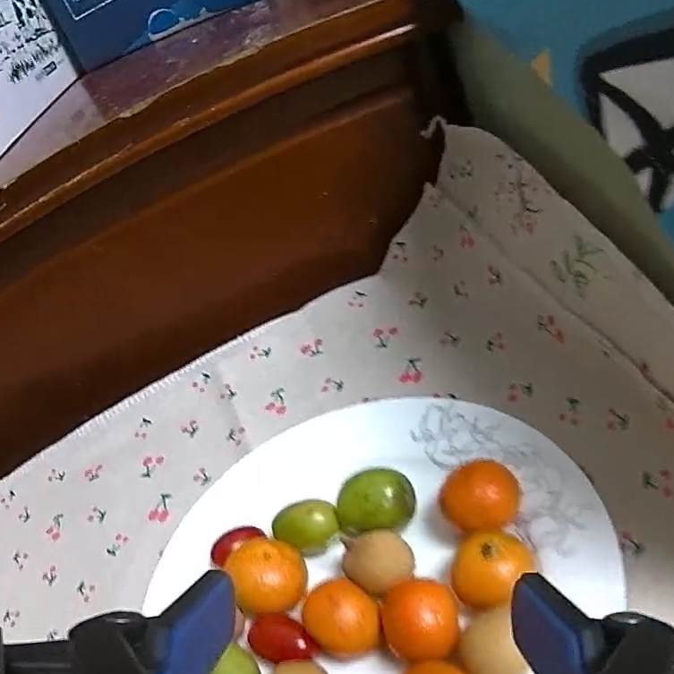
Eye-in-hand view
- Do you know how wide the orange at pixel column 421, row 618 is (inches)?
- 1.1 inches
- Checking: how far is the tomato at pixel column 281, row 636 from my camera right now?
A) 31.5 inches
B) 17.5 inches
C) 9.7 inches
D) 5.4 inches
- C)
